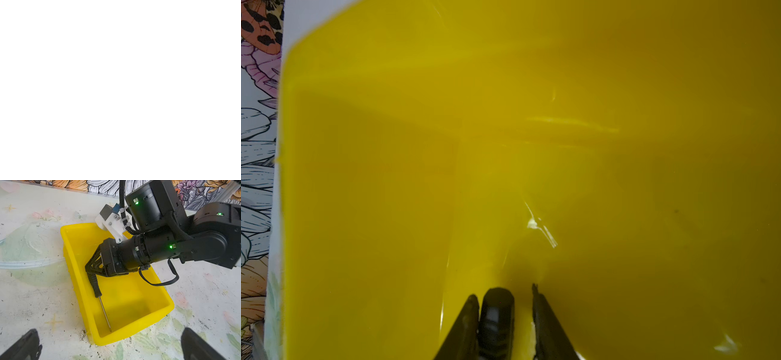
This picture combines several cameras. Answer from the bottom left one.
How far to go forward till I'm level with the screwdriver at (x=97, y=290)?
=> It's 19.6 cm.
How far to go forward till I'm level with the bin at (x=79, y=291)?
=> It's 15.1 cm.
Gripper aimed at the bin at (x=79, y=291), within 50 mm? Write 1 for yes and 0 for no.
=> 0
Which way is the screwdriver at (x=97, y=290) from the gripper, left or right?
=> The screwdriver at (x=97, y=290)? left.
